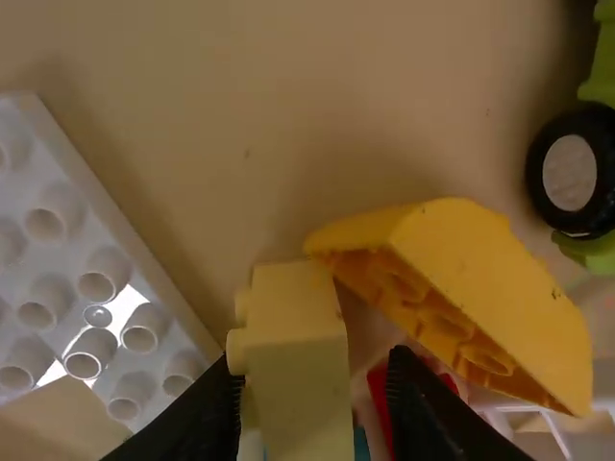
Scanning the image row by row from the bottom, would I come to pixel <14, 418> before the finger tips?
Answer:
yes
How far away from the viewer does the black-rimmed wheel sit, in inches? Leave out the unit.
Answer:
3.3
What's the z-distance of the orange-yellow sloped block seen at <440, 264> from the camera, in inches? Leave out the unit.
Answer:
2.7
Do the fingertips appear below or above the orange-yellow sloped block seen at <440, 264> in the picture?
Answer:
below
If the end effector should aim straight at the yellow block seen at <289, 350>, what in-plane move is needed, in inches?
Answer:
left 0.2 and up 0.9
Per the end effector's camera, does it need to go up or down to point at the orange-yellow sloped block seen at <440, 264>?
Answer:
up
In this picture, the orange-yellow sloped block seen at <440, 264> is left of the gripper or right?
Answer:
right
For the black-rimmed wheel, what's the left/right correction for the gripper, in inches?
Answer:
right 2.2
